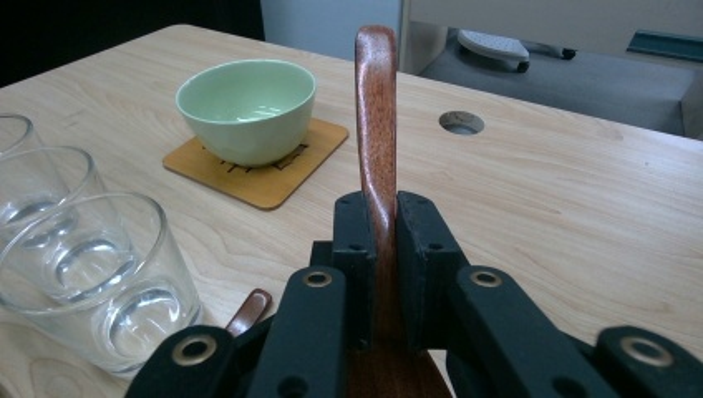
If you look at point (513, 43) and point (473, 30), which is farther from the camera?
point (513, 43)

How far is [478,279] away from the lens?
2.77 inches

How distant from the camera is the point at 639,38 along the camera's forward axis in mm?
1132

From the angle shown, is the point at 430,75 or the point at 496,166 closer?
the point at 496,166

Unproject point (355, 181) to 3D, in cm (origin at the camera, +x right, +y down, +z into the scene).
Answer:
(0.5, -1.6, 32.9)

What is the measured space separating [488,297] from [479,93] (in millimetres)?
434

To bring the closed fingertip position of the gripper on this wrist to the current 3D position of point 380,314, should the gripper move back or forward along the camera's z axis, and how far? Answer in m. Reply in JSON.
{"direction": "back", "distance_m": 0.026}

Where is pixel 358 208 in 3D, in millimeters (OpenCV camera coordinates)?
(2, 2, 90)

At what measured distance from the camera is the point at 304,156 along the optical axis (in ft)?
1.15

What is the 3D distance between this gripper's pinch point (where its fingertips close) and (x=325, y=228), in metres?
0.18

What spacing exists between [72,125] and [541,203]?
495mm

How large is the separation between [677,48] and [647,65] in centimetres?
95.3

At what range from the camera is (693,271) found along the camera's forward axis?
256 millimetres

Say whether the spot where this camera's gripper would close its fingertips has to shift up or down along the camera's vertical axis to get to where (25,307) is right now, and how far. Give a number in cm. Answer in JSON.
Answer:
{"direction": "down", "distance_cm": 3.8}

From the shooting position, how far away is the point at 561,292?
24.4 centimetres

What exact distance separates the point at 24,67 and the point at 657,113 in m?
2.28

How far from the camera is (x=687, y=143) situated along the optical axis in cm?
37.0

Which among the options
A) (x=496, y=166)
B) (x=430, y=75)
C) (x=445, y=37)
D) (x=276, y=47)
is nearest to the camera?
(x=496, y=166)

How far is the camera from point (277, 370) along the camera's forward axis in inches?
1.90

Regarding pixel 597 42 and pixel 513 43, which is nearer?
pixel 597 42

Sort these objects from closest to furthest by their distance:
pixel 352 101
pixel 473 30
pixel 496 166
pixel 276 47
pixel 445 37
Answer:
1. pixel 496 166
2. pixel 352 101
3. pixel 276 47
4. pixel 473 30
5. pixel 445 37

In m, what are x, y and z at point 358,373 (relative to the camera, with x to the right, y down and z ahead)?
(0.002, 0.036, 0.075)

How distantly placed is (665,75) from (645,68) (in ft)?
0.30

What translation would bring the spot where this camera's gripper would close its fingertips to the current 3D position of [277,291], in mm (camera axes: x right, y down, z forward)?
(-59, 57, 135)

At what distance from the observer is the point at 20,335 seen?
226 mm

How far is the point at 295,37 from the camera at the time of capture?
5.880ft

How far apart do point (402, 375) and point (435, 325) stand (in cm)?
1.2
